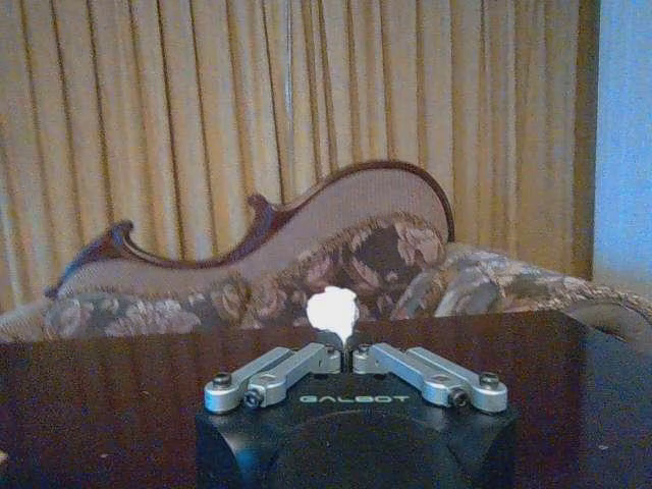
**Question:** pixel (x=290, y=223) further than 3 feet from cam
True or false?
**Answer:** True

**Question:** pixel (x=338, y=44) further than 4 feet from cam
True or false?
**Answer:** True

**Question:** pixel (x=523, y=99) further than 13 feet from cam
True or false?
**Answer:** False

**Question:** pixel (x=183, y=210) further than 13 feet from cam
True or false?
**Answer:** False

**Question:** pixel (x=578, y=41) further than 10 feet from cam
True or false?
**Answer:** False

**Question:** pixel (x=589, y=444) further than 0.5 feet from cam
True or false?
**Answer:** True

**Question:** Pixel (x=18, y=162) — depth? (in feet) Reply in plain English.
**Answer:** The scene depth at pixel (x=18, y=162) is 6.8 feet.

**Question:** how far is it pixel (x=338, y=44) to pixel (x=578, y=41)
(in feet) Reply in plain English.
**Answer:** A straight line from pixel (x=338, y=44) to pixel (x=578, y=41) would be 4.2 feet long.

